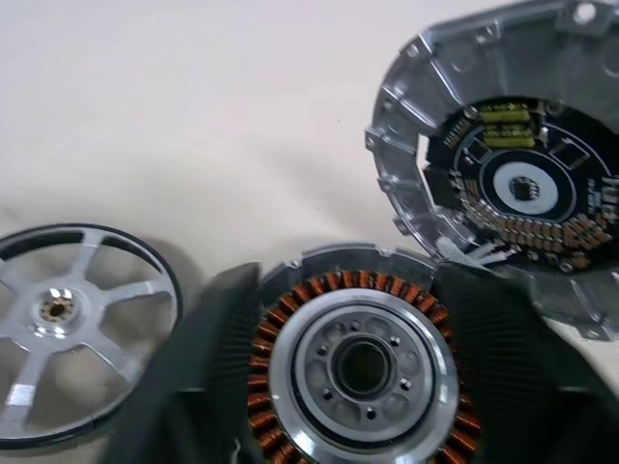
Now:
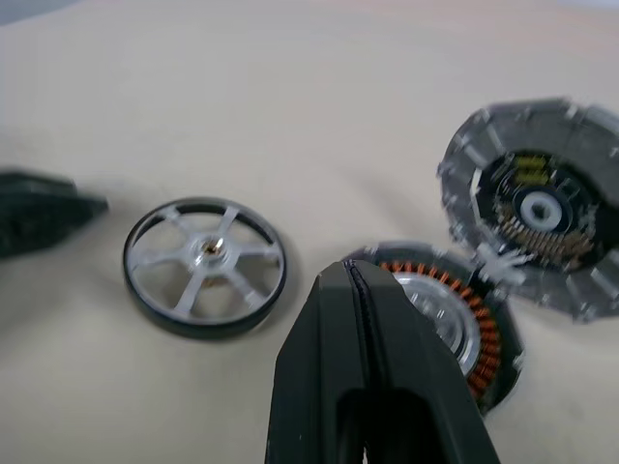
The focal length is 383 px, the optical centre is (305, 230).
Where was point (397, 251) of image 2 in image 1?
[329, 258]
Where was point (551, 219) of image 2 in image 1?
[542, 200]
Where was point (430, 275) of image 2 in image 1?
[376, 288]
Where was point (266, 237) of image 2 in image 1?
[152, 263]
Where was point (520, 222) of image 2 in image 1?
[493, 207]
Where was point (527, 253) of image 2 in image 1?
[507, 248]
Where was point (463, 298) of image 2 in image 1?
[425, 314]
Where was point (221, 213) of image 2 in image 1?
[78, 242]
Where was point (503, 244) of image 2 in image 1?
[471, 236]
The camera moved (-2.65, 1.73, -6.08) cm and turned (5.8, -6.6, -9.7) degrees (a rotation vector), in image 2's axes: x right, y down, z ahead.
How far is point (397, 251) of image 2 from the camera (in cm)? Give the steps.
In image 1: (329, 258)
Lens distortion: small
Corrected for the turn = (329, 258) rotated by (-5.8, 6.6, 9.7) degrees = (366, 305)
Shift in y = 305 - 251 = 54 px
Pixels from centre = 305 - 230 = 75 px
Depth = (focal length * move down - pixels from centre * move ahead) / shift = (383 * 1.73 - 75 * (-6.08)) / 54 = (662.59 - (-456)) / 54 = 1118.59 / 54 = 20.7 cm
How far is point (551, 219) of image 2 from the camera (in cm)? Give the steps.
In image 1: (542, 200)
Lens distortion: small
Corrected for the turn = (542, 200) rotated by (-5.8, 6.6, 9.7) degrees = (607, 286)
Shift in y = 286 - 219 = 67 px
Pixels from centre = 286 - 230 = 56 px
Depth = (focal length * move down - pixels from centre * move ahead) / shift = (383 * 1.73 - 56 * (-6.08)) / 67 = (662.59 - (-340.48)) / 67 = 1003.07 / 67 = 15.0 cm
